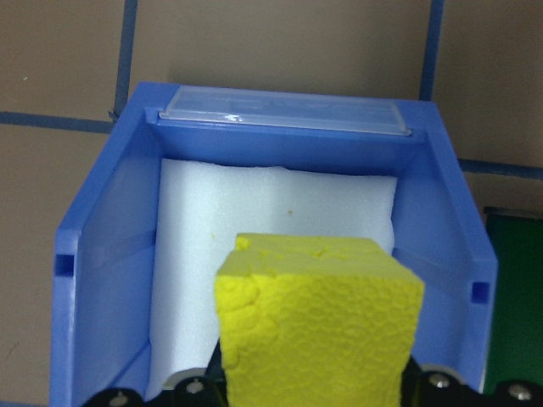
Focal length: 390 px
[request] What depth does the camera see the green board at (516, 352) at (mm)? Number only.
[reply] 250
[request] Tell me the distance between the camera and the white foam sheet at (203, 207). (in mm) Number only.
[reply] 281
